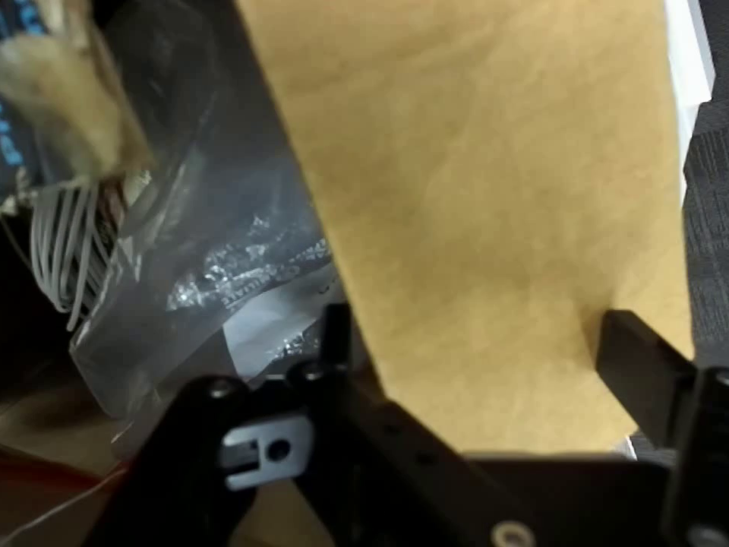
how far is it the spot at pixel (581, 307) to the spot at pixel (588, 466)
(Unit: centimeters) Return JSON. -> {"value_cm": 8}
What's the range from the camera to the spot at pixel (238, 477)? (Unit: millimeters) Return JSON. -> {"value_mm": 112}
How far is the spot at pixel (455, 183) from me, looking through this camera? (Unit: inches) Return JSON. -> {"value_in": 6}
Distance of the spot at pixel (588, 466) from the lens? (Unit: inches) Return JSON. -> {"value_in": 4}
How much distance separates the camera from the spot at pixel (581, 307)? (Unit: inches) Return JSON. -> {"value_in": 6}
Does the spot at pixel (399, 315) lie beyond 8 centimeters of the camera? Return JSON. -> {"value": true}
